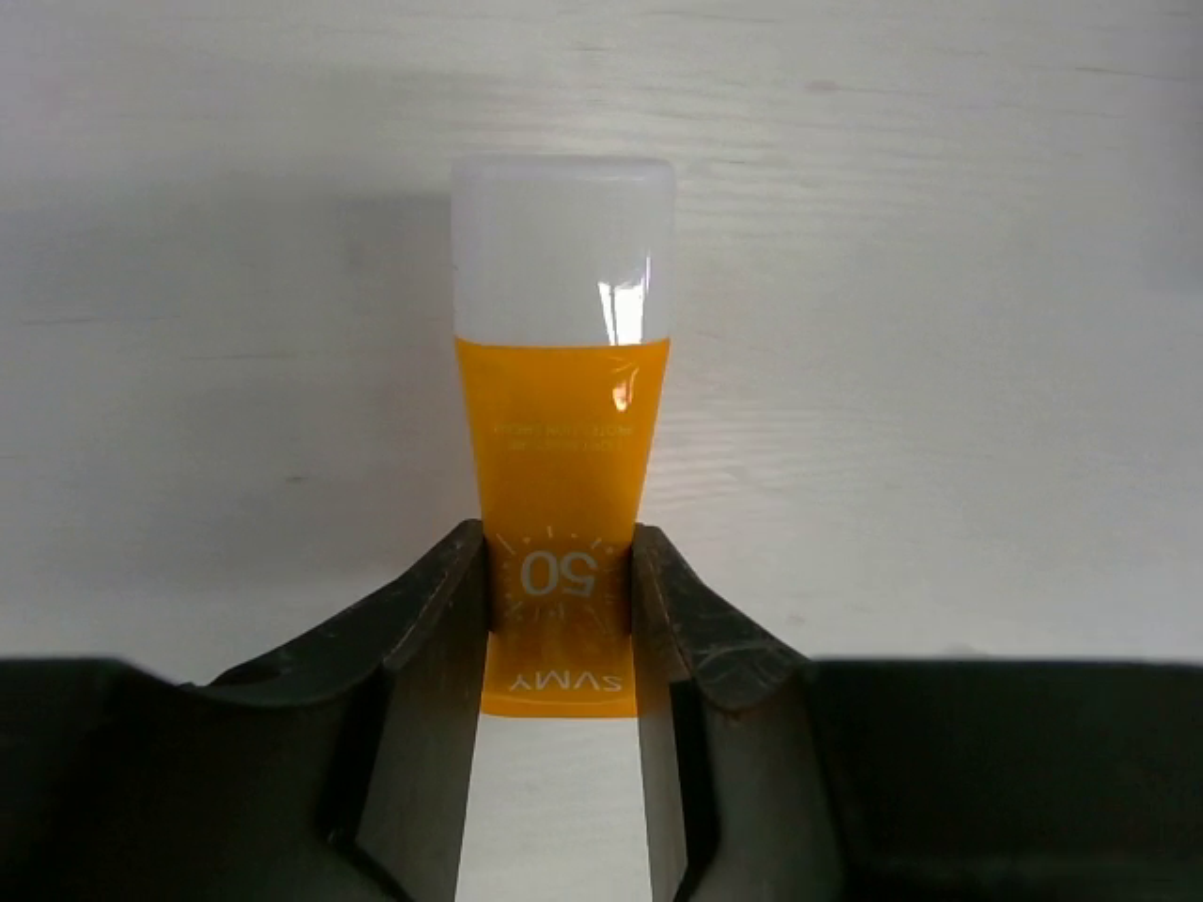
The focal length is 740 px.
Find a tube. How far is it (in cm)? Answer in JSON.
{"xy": [561, 254], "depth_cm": 11.6}
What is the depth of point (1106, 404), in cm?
20.4
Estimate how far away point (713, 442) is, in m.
0.185
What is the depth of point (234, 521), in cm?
16.8
